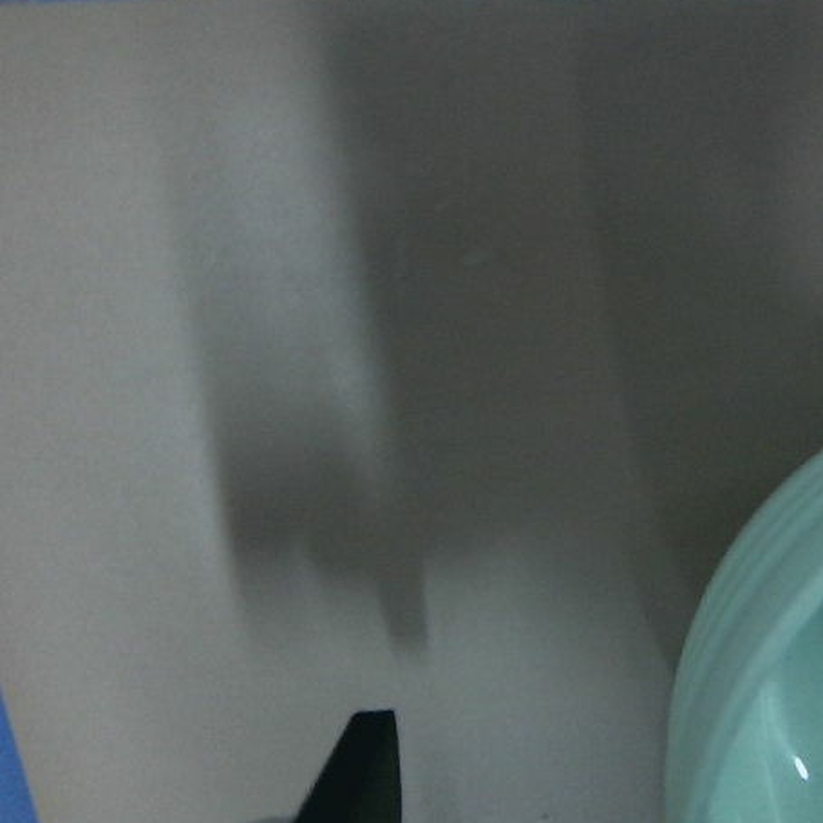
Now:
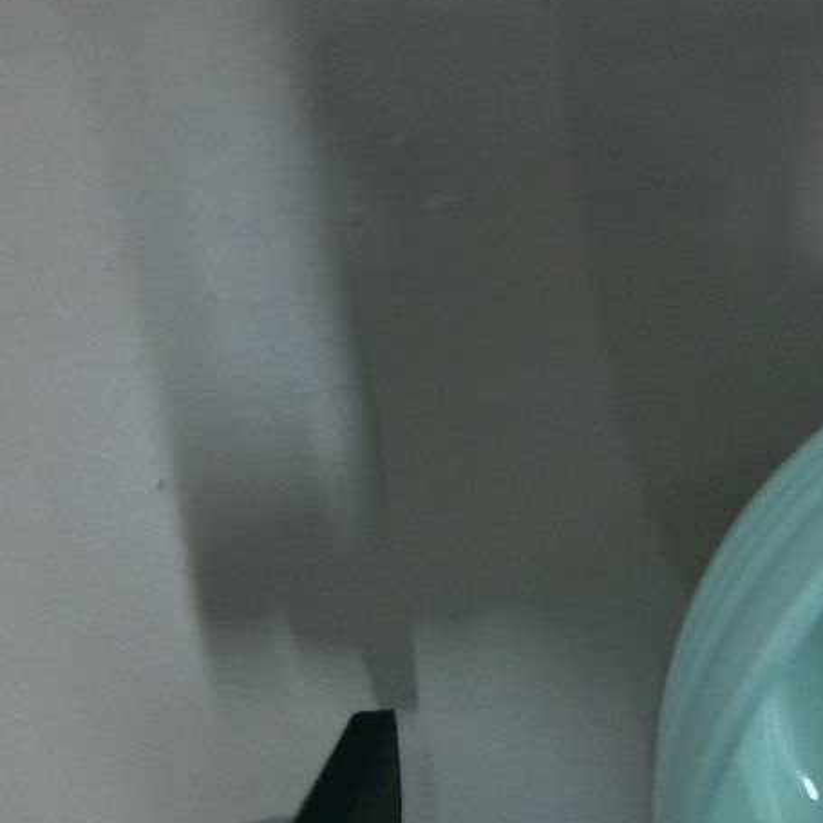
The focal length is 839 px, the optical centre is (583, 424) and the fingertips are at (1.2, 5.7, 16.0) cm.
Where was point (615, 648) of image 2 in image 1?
[625, 640]
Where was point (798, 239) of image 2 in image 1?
[792, 285]
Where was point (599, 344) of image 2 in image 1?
[612, 371]
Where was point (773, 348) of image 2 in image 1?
[770, 379]
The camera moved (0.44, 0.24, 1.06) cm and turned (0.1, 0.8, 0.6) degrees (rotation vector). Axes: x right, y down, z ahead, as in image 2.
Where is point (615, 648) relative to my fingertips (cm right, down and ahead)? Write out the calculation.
In image 1: (625, 640)
Lens distortion: too large to triangulate
Depth by eye ≈ 16.3 cm
Right of the camera = (x − centre x) × depth / focal length = (615 − 583) × 16.3 / 839 = 0.6 cm
Down from the camera = (y − centre y) × depth / focal length = (648 − 424) × 16.3 / 839 = 4.4 cm
Offset = (right, down, depth) − fingertips = (0.6, 4.4, 16.3) − (1.2, 5.7, 16.0) = (-0.6, -1.3, 0.3) cm
Would the fingertips close on that exact spot? maybe
